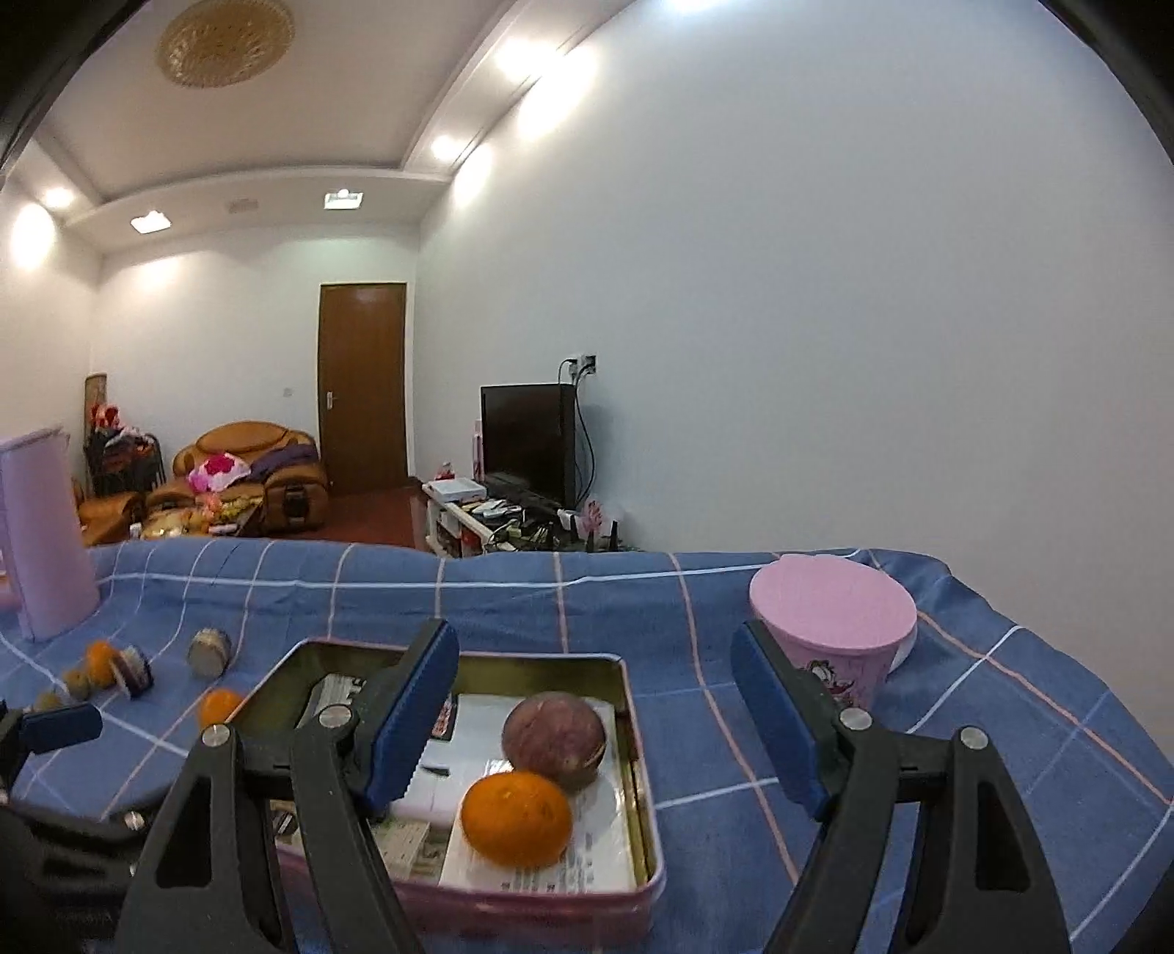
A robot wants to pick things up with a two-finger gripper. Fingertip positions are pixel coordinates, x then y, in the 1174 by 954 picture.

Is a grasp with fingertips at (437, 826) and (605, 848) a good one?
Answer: Yes

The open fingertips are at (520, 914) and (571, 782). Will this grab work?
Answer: No

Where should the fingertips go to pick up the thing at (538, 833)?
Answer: [[455, 795], [593, 875]]

